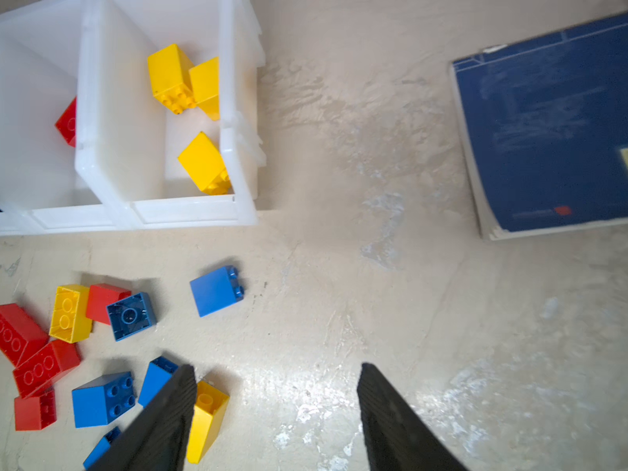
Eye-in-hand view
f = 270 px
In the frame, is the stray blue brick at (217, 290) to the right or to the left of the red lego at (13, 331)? right
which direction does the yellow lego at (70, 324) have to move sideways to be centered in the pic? right
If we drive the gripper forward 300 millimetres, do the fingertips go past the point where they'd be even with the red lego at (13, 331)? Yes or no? yes
